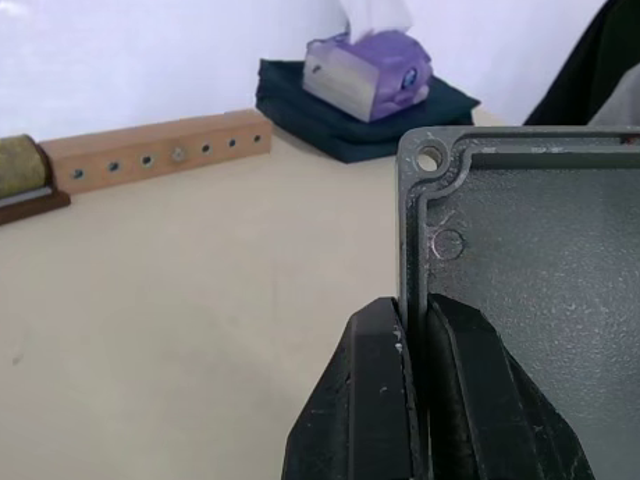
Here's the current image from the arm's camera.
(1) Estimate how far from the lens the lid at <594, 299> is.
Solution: Close to 10.5 centimeters.
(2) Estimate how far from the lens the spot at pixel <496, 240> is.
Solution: Close to 10.5 centimeters.
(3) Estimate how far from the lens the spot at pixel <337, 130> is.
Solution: Close to 57.3 centimeters.
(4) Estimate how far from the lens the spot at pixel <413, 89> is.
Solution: Close to 62.0 centimeters.
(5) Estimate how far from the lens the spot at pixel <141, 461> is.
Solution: Close to 24.9 centimeters.
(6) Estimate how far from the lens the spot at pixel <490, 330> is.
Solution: Close to 7.5 centimeters.
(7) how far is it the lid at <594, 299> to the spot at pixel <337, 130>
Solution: approx 48.6 centimeters
